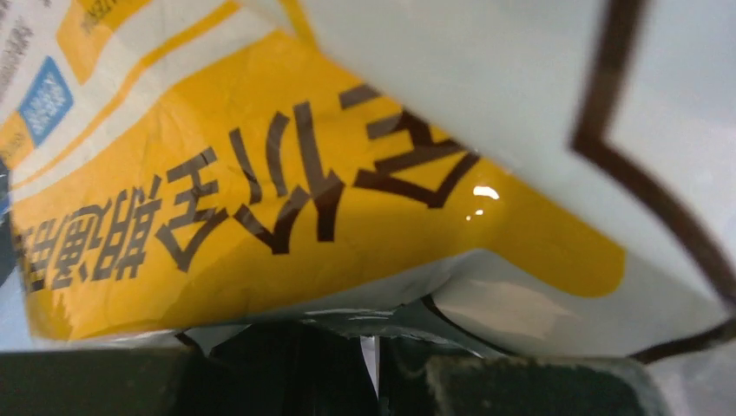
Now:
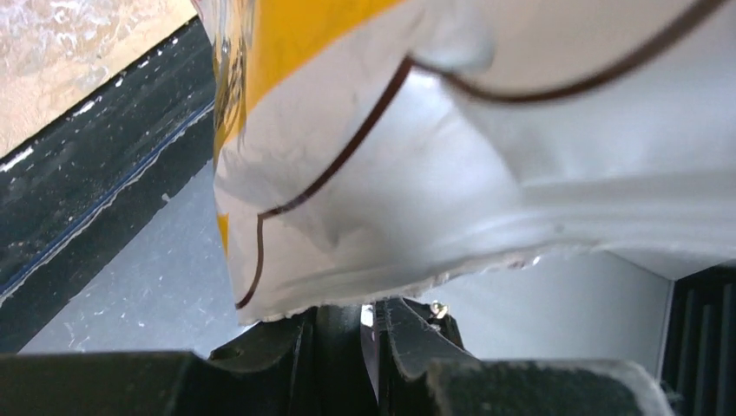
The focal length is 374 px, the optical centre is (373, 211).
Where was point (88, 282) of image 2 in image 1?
out of view
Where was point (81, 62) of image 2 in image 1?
out of view
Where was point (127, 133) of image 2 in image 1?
out of view
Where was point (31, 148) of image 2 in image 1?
out of view
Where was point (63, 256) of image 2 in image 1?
out of view
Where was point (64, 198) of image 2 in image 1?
out of view
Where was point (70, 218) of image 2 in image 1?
out of view
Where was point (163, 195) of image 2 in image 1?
out of view
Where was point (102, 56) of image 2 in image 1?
out of view
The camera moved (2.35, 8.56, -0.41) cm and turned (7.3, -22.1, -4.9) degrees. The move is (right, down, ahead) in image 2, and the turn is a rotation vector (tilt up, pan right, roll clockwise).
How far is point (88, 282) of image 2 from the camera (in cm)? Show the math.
In image 1: out of view, so can't triangulate
Estimated depth ≈ 27.4 cm
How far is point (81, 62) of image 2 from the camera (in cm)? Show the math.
In image 1: out of view, so can't triangulate
Estimated depth ≈ 20.4 cm
